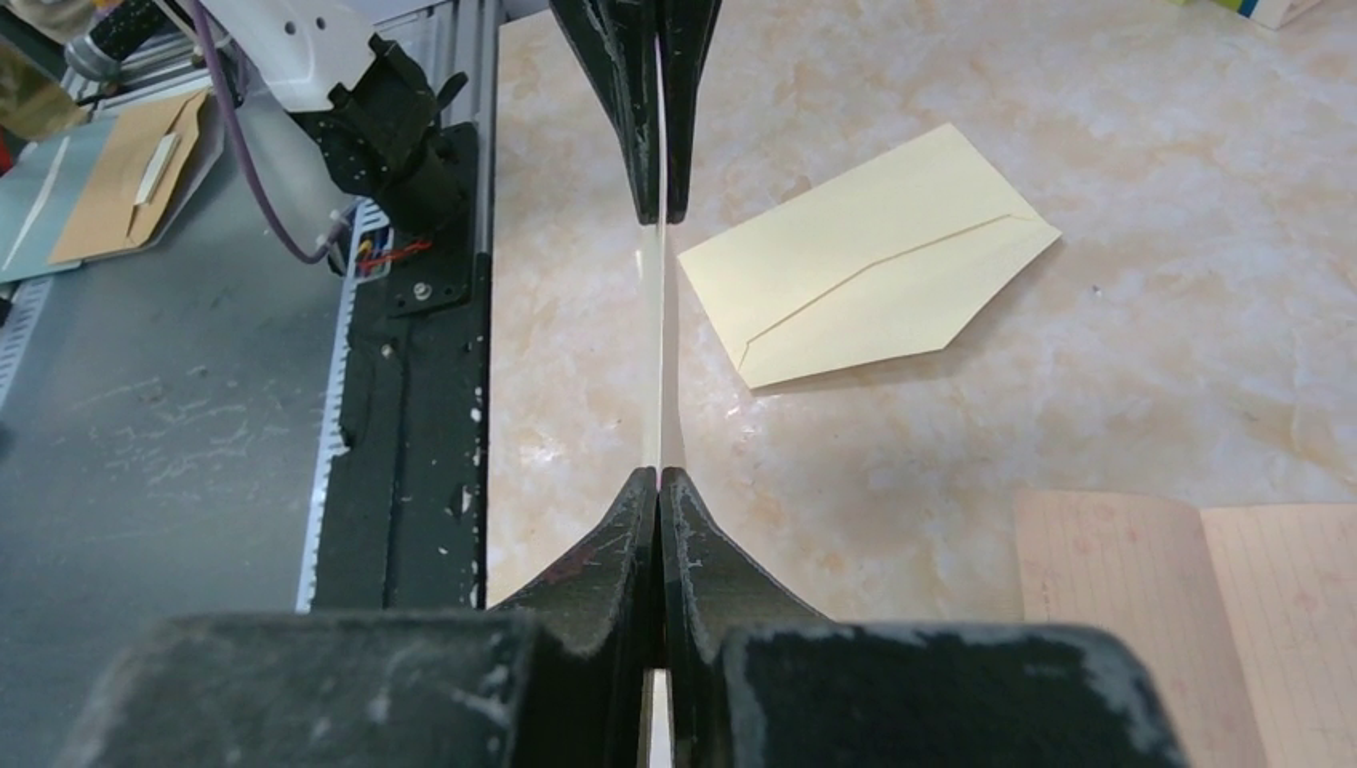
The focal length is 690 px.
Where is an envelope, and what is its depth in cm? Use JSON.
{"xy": [845, 284], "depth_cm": 45.7}
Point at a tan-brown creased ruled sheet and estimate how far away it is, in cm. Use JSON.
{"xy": [1218, 584], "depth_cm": 33.0}
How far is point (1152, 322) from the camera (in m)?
0.396
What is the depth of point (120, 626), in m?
0.473
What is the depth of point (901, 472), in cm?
39.4
